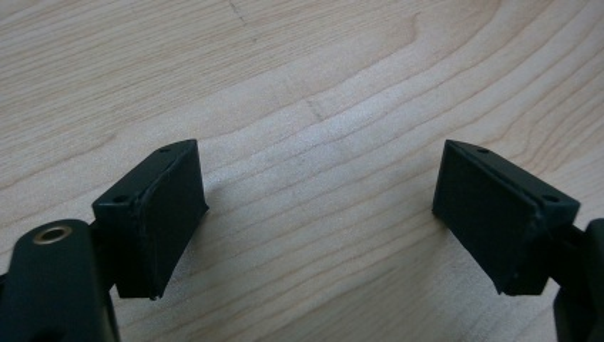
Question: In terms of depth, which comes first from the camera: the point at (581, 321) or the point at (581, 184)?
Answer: The point at (581, 321).

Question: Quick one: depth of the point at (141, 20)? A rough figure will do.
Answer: 14 cm.

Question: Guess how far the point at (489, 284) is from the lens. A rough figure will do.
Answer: 10 cm.

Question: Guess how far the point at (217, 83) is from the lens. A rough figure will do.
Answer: 13 cm.

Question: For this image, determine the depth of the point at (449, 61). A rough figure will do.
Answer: 14 cm.

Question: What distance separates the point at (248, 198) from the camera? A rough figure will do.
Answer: 11 cm.

